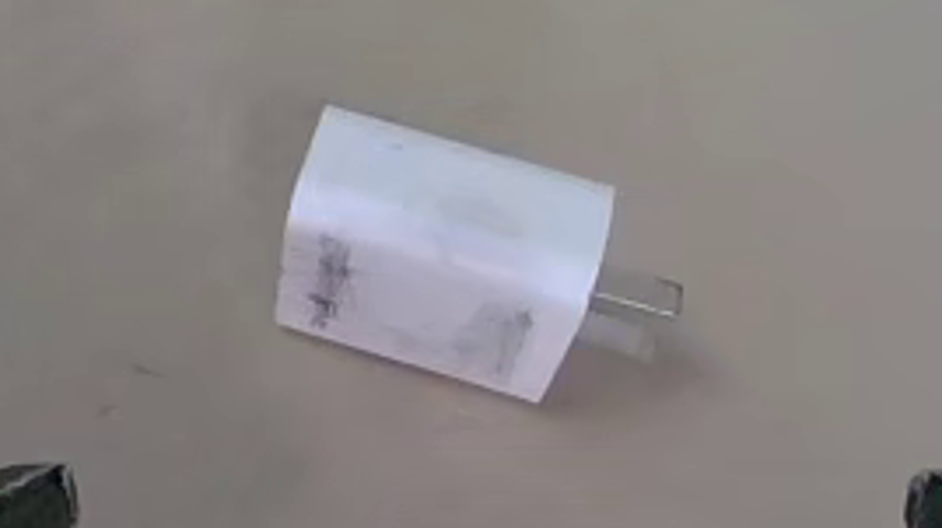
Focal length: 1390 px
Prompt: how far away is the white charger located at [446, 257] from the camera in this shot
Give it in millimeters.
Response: I'd estimate 203 mm.

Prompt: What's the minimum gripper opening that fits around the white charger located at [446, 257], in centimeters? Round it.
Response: Just about 4 cm.

